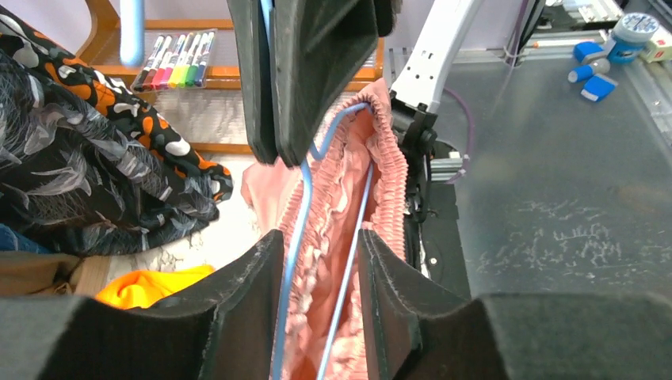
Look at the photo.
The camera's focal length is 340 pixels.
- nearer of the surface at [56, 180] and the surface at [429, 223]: The surface at [56, 180]
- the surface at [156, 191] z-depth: 48.5 centimeters
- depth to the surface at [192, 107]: 70.4 centimeters
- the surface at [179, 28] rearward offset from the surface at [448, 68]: 14.0 centimeters
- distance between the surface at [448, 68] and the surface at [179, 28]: 46.0 centimeters
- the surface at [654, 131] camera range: 60.2 centimeters
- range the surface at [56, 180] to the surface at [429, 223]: 48.3 centimeters
